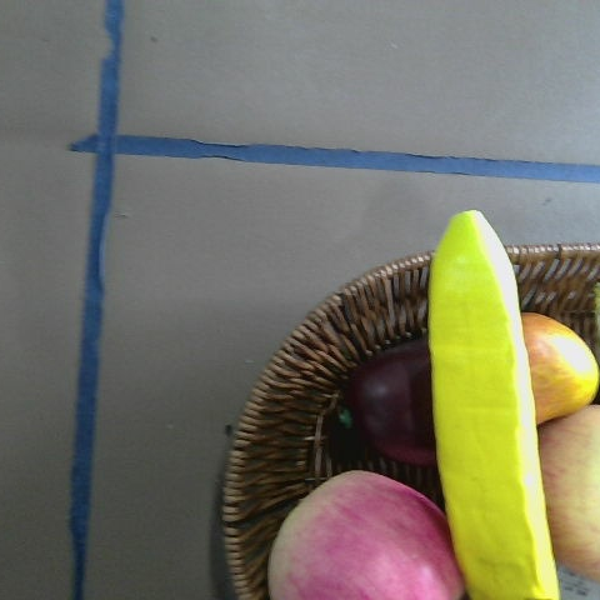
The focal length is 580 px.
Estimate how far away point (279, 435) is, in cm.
27.5
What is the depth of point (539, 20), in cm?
33.1
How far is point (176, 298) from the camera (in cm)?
29.9
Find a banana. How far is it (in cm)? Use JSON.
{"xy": [483, 405], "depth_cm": 21.5}
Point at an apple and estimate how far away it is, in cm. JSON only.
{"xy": [364, 536], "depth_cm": 22.1}
